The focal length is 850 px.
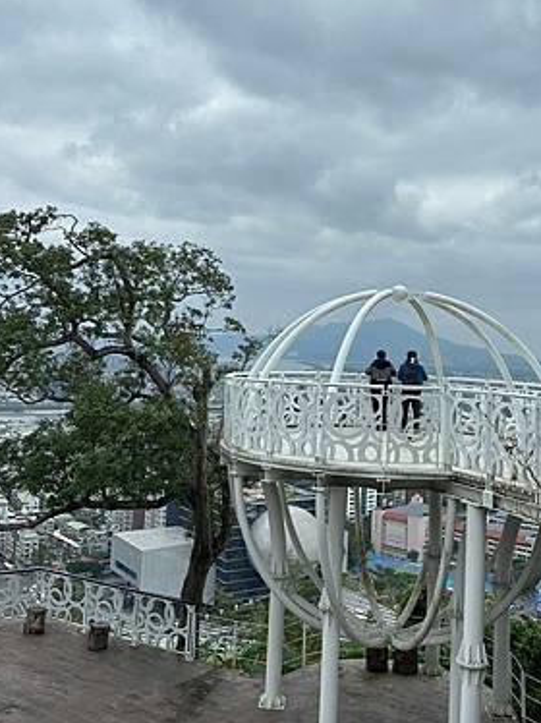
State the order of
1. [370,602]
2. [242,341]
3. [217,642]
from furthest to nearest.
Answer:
[242,341] > [217,642] > [370,602]

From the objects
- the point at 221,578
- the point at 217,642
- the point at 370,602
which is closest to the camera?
the point at 370,602

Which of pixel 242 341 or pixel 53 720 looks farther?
pixel 242 341

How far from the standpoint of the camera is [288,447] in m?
9.86

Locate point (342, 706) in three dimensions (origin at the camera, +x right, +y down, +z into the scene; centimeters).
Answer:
(99, 461, 1179)

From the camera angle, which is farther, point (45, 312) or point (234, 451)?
point (45, 312)

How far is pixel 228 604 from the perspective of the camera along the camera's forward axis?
1948 centimetres

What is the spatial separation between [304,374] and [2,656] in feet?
19.3

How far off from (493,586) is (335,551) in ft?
6.86

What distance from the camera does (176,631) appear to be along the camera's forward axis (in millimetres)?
13297

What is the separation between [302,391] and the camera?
9621 mm

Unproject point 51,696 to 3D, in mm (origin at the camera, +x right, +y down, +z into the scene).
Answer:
(-2745, 4206, 11369)

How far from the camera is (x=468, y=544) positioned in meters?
9.01

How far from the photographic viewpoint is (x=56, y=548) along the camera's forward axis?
744 inches

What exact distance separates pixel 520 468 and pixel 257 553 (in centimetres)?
465

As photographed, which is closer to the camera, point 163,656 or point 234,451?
point 234,451

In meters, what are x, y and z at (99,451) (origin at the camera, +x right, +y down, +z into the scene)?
(-2.67, 1.39, 13.75)

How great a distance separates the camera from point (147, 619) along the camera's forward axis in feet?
44.6

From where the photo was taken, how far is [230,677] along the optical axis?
12624mm

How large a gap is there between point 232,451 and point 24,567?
586 centimetres

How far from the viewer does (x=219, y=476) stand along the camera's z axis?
51.1 feet

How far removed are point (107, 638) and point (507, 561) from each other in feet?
20.8

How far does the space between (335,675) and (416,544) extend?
6.48m
